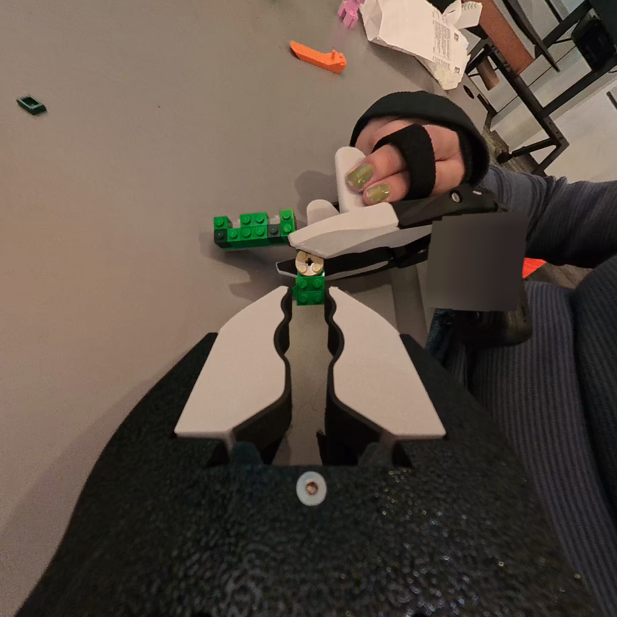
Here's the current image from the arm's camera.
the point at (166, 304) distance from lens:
0.142 meters
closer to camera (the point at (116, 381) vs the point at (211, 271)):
the point at (116, 381)
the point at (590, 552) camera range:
0.142 meters
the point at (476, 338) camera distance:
0.190 meters
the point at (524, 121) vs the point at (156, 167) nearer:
the point at (156, 167)
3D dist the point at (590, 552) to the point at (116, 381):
0.264 meters
